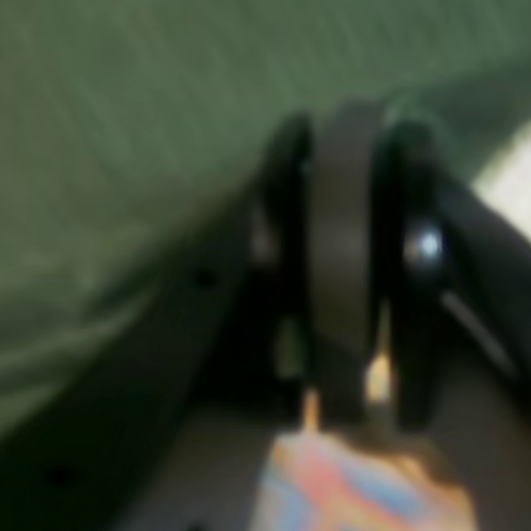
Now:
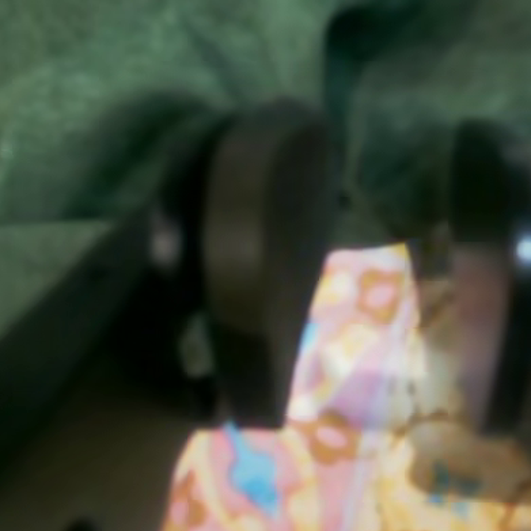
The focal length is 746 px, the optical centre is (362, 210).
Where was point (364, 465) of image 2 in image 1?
hidden
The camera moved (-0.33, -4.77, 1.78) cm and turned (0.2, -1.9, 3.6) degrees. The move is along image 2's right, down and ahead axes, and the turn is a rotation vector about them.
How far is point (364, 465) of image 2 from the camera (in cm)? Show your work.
Match in image 1: hidden, so can't triangulate
Depth by eye ≈ 16.9 cm
